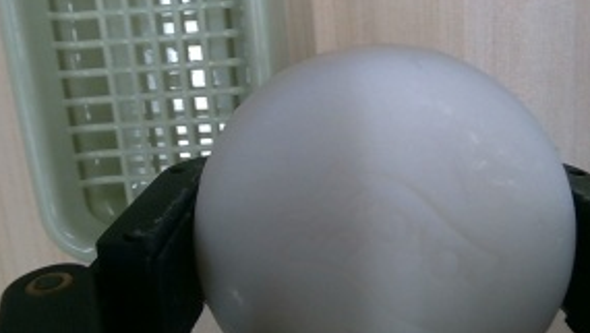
How far is the green basket located at (141, 65) from me, looking through this camera?

around 16.2cm

How far is pixel (369, 118) from me, looking through this camera?

around 6.5cm

How far is pixel (377, 38) from me, looking through this camera?

around 16.6cm

How far is the white ball located at (386, 220) from me, looking through this camera?

around 6.5cm

